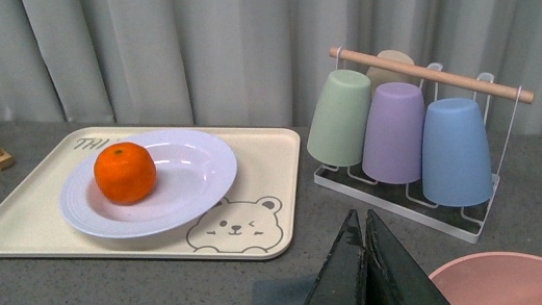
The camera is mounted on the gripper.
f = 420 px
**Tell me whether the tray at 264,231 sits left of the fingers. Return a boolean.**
true

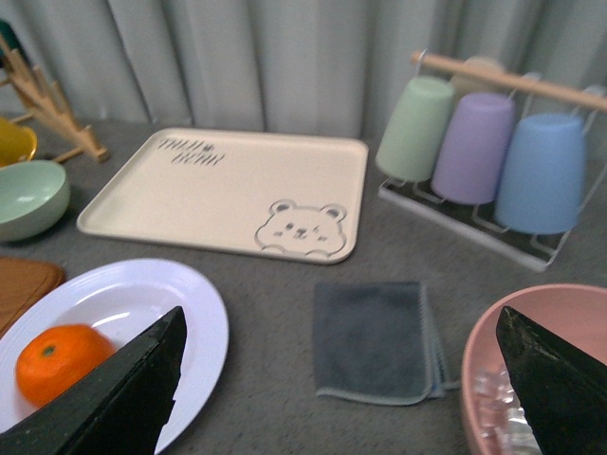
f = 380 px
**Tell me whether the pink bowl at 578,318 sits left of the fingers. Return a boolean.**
false

